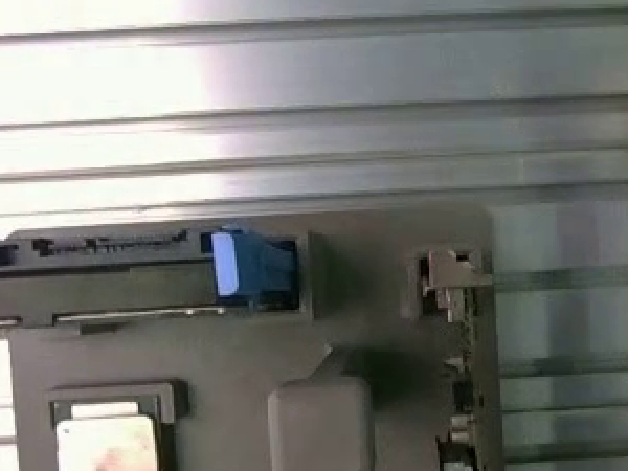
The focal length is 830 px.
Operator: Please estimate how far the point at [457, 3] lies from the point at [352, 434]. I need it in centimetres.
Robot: 22.7 cm
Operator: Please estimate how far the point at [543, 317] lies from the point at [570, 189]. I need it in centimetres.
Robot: 6.0 cm
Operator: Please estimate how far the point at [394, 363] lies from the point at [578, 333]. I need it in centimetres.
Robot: 8.6 cm
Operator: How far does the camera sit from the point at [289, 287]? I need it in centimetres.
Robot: 32.9 cm
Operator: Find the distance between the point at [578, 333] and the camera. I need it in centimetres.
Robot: 36.5 cm
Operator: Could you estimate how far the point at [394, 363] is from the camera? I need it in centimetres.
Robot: 36.7 cm
